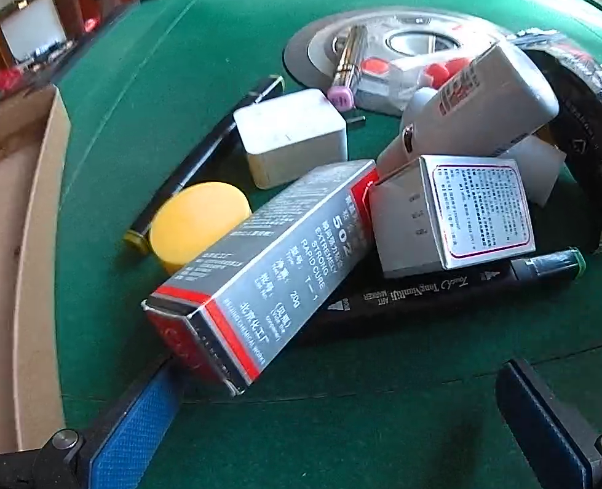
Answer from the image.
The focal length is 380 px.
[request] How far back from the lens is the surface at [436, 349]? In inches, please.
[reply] 4.9 in.
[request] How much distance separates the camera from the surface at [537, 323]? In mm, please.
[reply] 122 mm.
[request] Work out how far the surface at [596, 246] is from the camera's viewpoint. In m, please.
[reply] 0.137 m.
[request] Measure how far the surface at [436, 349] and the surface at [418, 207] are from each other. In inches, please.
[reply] 2.1 in.
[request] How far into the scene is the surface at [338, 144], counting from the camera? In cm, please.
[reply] 17.4 cm.
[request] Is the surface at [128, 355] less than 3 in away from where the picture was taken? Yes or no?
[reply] No.
